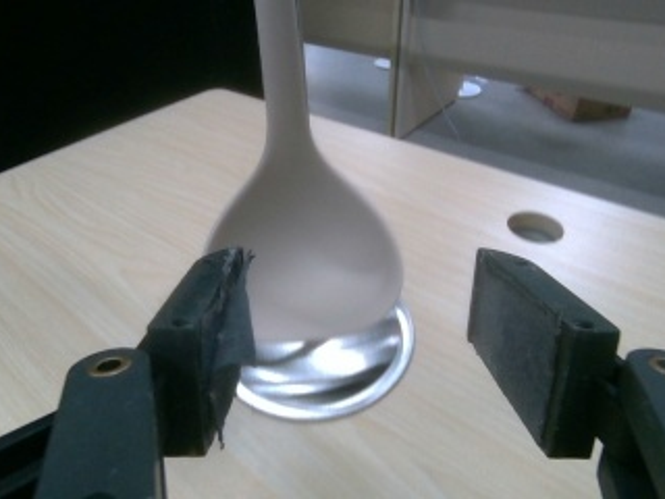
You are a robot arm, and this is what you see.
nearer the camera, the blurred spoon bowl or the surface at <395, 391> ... The blurred spoon bowl.
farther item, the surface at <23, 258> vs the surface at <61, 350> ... The surface at <23, 258>.
